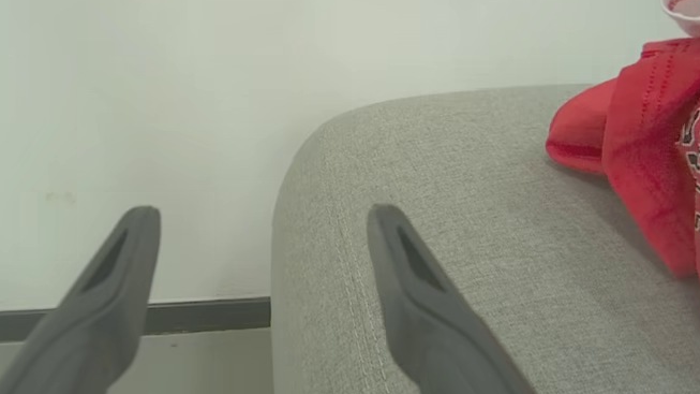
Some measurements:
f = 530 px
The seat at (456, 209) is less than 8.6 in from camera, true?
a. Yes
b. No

b

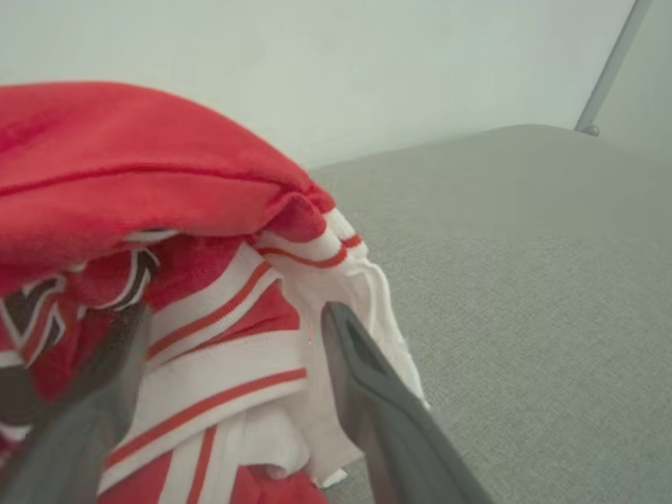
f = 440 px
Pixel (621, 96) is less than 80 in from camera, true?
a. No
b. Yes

b

